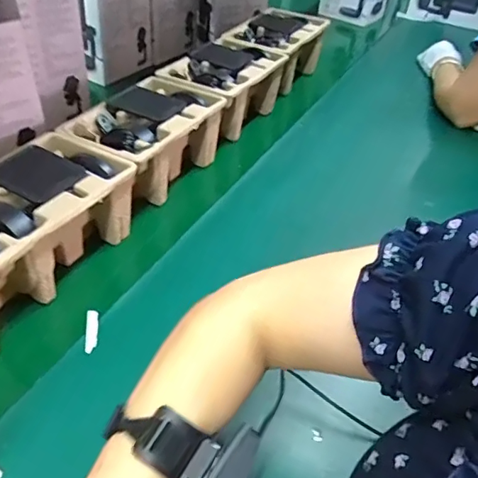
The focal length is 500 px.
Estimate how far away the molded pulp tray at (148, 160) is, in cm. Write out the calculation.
Endpoints: (55, 131), (225, 100)
Physical size ~ 25.7 cm
Size in the image = sqrt((225 - 55)**2 + (131 - 100)**2) = 173 px
Distance from the camera = focal length * physical size / size in the image = 500 * 25.7 / 173 = 74.3 cm
